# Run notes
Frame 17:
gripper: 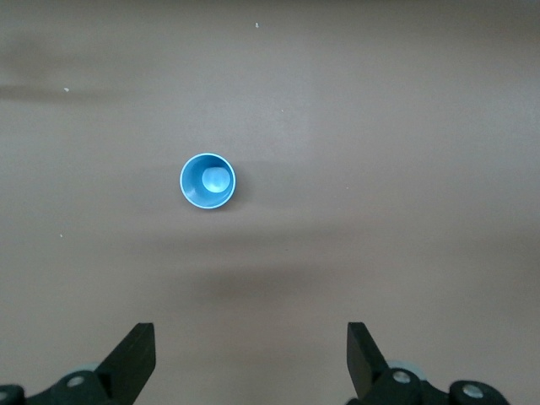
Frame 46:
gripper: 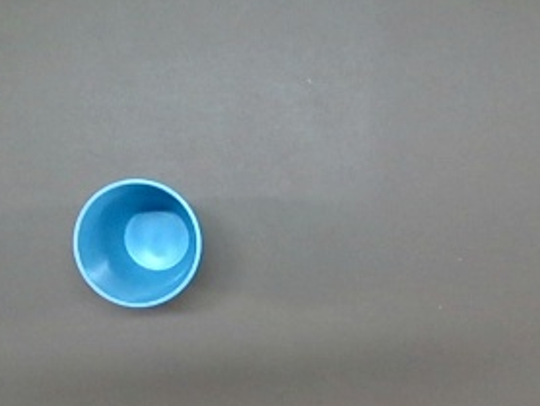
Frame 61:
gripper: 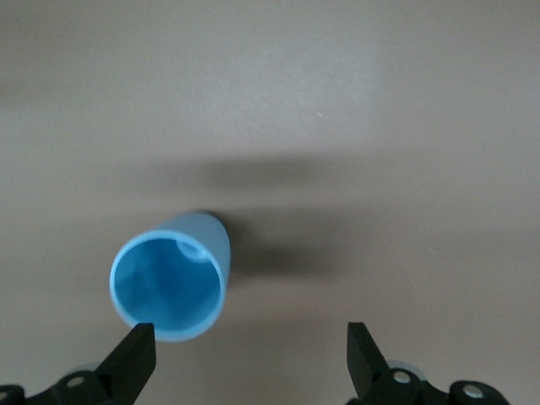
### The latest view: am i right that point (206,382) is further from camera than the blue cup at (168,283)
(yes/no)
yes

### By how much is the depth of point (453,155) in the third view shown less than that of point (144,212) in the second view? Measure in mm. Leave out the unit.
254

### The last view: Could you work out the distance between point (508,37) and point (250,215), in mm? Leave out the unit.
272

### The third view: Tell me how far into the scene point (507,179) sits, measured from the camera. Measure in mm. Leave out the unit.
307

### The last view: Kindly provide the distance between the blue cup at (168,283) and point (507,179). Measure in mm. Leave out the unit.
329

